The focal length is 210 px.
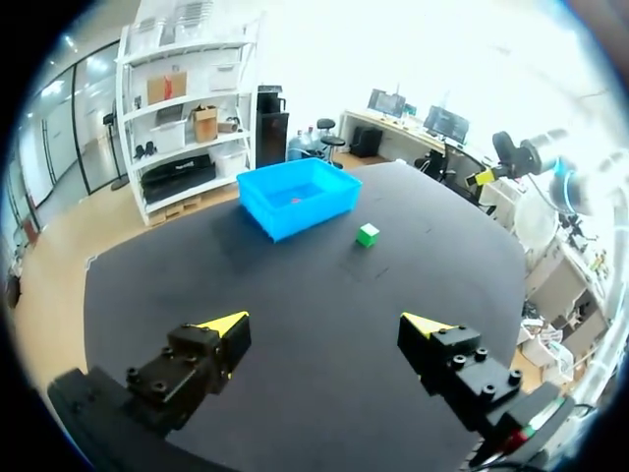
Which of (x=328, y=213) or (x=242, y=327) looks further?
(x=328, y=213)

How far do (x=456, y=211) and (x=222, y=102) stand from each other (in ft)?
7.026

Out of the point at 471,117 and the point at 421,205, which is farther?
the point at 471,117

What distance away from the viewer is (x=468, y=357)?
0.055 metres

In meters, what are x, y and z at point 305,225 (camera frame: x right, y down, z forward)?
(-0.036, -0.029, 0.402)

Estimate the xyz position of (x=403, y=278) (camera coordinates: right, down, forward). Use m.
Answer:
(0.141, 0.068, 0.344)

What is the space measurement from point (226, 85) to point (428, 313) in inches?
70.70

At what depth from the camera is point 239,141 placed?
5.758 feet

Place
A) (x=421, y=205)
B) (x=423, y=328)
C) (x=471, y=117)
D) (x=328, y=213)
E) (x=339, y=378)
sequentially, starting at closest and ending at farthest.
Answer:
(x=423, y=328) < (x=339, y=378) < (x=328, y=213) < (x=421, y=205) < (x=471, y=117)

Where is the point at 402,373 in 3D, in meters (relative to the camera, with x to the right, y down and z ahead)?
(0.103, 0.174, 0.217)

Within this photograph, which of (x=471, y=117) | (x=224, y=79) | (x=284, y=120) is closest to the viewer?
(x=224, y=79)

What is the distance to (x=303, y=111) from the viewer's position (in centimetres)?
214.6

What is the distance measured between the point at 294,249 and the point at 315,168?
0.875 feet

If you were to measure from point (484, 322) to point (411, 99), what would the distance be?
3.530 metres

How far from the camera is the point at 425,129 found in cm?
231.9

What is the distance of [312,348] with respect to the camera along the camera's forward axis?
0.233 meters

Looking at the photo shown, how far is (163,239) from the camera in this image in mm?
327

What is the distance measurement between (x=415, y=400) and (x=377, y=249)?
0.279m

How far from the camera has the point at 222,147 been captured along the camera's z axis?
67.29 inches

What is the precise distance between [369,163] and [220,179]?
2.018 metres

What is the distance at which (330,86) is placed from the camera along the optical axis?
2.146m

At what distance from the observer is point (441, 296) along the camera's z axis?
32.2cm
